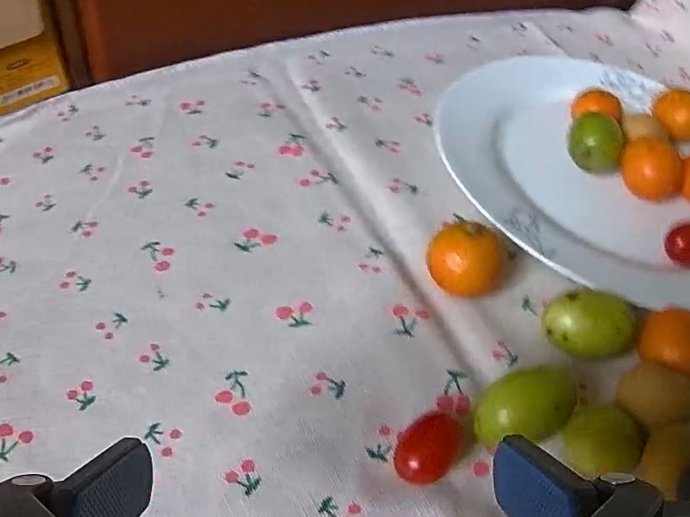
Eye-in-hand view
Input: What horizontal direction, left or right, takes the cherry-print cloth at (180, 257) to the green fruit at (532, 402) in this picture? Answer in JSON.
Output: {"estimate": "right"}
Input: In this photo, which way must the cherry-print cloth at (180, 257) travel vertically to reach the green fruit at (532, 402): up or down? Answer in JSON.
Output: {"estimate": "down"}
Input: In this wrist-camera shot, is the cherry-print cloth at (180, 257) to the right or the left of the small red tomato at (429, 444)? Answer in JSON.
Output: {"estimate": "left"}
